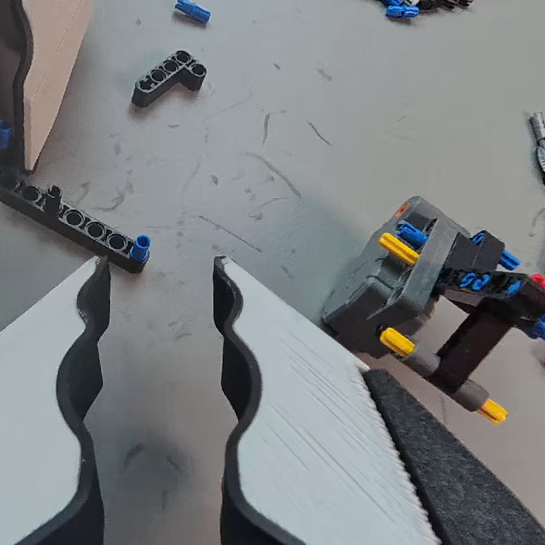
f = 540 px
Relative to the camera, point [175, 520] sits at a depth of 14.7 cm.
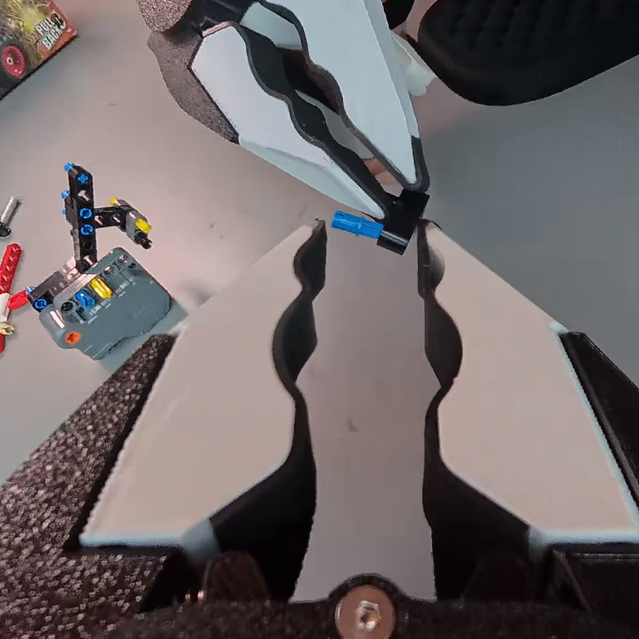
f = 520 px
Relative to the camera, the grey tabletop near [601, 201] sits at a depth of 22.3 cm.
